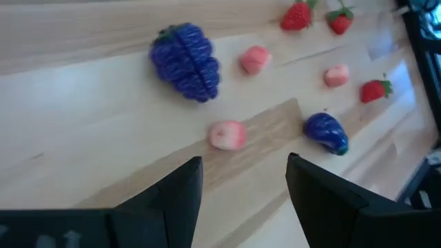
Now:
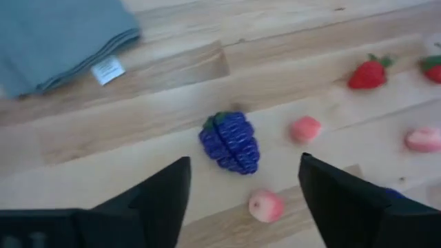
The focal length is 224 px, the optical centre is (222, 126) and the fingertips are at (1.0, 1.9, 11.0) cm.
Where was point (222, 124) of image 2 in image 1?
[183, 31]
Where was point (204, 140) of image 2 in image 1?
[158, 55]
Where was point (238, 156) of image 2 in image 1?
[202, 73]
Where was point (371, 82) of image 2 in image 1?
[300, 21]
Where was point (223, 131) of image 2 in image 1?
[186, 39]
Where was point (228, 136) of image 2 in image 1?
[191, 45]
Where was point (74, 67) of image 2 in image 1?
out of view
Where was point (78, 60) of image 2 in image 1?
out of view
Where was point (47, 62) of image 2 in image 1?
out of view
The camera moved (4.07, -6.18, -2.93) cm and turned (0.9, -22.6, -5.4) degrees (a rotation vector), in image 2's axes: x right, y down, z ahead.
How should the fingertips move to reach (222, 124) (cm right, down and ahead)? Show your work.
Same point in image 1: (183, 31)
Lens distortion: small
Without the rotation = (183, 31) rotated by (-0.9, 22.6, 5.4) degrees = (282, 34)
Parallax in y = 34 - 124 = -90 px
Pixels from centre = 34 - 126 = -92 px
Depth = (focal length · move down - pixels from centre · move ahead) / parallax = (224 · (-6.18) - (-92) · (-2.93)) / (-90) = (-1384.32 - 269.56) / (-90) = -1653.88 / (-90) = 18.4 cm
Right of the camera = (x - centre x) · depth / focal length = (222 - 222) · 18.4 / 224 = 0.0 cm
Down from the camera = (y - centre y) · depth / focal length = (124 - 126) · 18.4 / 224 = -0.2 cm
From the fingertips = (right, down, depth) - fingertips = (0.0, -0.2, 18.4) - (1.0, 1.9, 11.0) = (-1.0, -2.1, 7.4) cm
If I closed now, would that point be between the fingertips? no
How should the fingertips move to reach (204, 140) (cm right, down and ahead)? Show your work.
Same point in image 1: (158, 55)
Lens distortion: small
Without the rotation = (158, 55) rotated by (-0.9, 22.6, 5.4) degrees = (255, 59)
Parallax in y = 59 - 140 = -81 px
Pixels from centre = 59 - 126 = -67 px
Depth = (focal length · move down - pixels from centre · move ahead) / parallax = (224 · (-6.18) - (-67) · (-2.93)) / (-81) = (-1384.32 - 196.31) / (-81) = -1580.63 / (-81) = 19.5 cm
Right of the camera = (x - centre x) · depth / focal length = (204 - 222) · 19.5 / 224 = -1.6 cm
Down from the camera = (y - centre y) · depth / focal length = (140 - 126) · 19.5 / 224 = 1.2 cm
From the fingertips = (right, down, depth) - fingertips = (-1.6, 1.2, 19.5) - (1.0, 1.9, 11.0) = (-2.6, -0.7, 8.5) cm
If I closed now, would that point be between the fingertips? no
